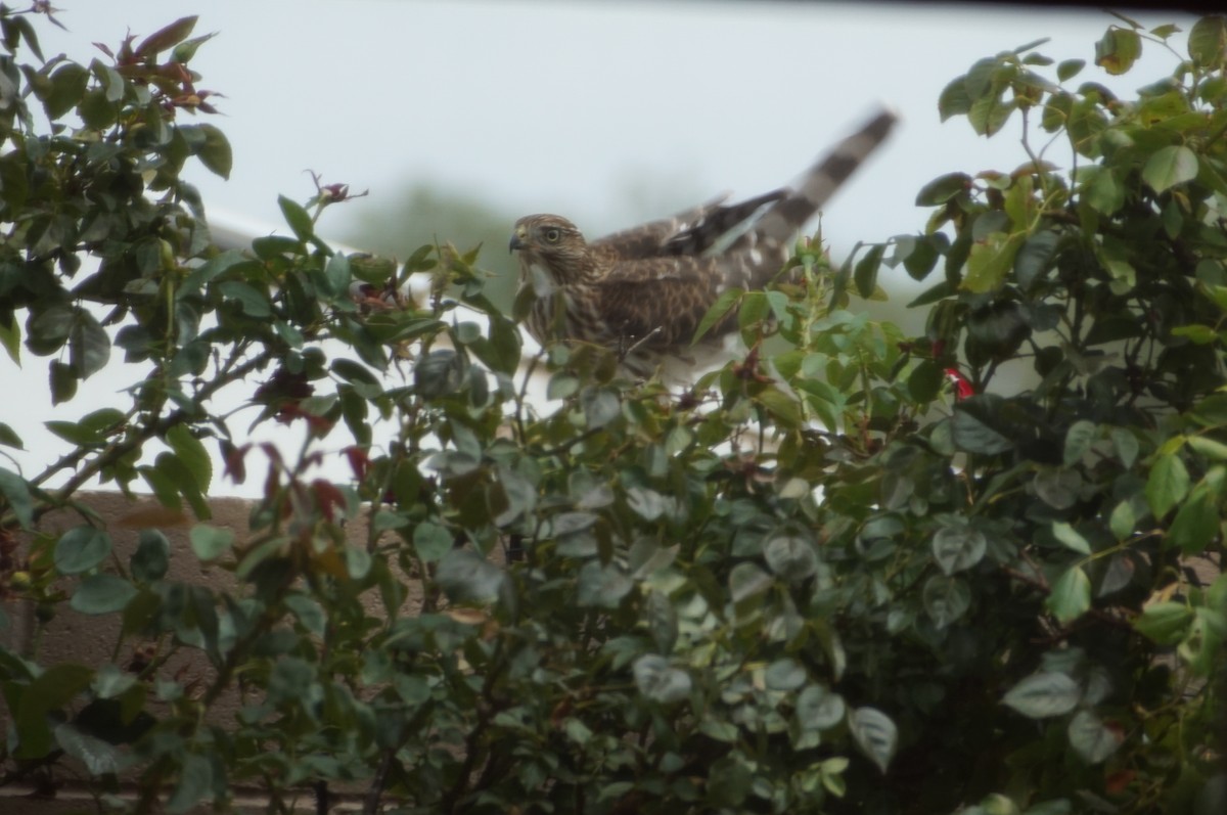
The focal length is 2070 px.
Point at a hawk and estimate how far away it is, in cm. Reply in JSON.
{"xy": [669, 265], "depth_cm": 152.1}
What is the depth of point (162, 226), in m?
0.97
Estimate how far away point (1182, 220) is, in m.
0.91
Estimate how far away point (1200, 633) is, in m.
0.83
